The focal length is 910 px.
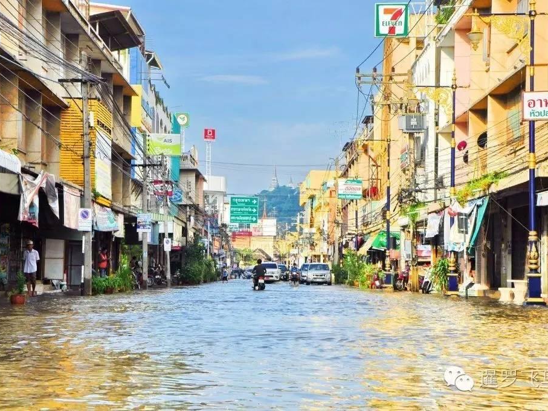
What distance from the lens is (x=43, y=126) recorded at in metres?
39.9

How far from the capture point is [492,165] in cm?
3924

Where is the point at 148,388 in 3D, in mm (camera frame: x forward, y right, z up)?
(8544, -1176, -1716)

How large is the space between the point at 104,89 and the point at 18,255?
1789 centimetres

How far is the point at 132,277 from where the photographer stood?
147 ft

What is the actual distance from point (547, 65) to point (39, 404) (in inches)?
1072

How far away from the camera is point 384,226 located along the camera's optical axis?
70020mm

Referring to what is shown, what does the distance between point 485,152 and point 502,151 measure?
9.24ft

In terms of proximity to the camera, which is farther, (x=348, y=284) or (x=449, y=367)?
(x=348, y=284)

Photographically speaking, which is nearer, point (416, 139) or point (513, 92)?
point (513, 92)

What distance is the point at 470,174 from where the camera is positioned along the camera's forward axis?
43491 mm

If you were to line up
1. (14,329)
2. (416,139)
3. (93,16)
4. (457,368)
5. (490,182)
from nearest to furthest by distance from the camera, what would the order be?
(457,368), (14,329), (490,182), (93,16), (416,139)

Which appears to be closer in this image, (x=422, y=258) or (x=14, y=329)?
(x=14, y=329)

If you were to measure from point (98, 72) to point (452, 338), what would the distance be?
124 feet

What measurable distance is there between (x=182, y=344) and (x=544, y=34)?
73.7 ft

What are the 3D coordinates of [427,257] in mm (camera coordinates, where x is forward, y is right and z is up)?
(50676, 8511, -2865)

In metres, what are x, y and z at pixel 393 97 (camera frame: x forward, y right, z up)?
(66.83, 8.75, 7.89)

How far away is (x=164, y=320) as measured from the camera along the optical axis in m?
19.1

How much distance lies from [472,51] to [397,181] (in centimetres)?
3000

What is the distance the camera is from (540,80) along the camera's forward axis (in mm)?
31818

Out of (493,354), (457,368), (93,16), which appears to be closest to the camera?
(457,368)

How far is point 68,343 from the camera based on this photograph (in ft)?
43.6

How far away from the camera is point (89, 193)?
115 ft
